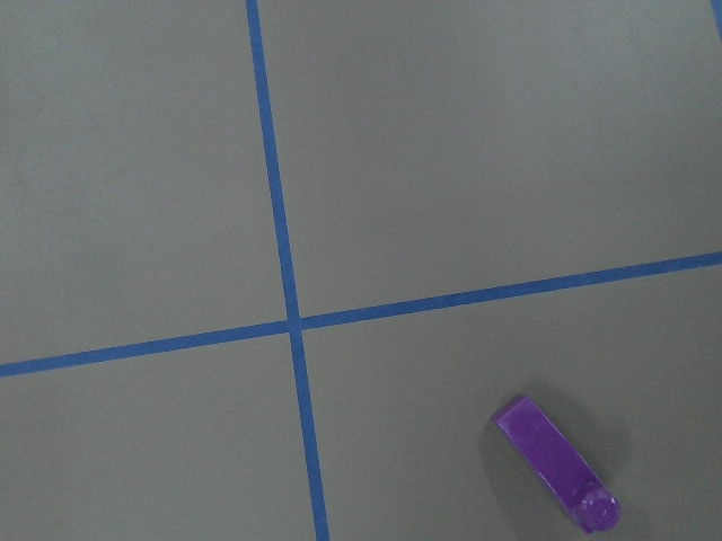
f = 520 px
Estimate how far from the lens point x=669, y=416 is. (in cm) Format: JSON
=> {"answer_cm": 40.5}
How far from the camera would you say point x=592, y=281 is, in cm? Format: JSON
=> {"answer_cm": 42.0}
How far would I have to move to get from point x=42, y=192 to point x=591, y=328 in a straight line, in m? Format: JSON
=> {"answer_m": 0.466}
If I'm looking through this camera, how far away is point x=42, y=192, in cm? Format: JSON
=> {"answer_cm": 44.1}
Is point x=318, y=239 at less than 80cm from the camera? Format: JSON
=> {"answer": true}
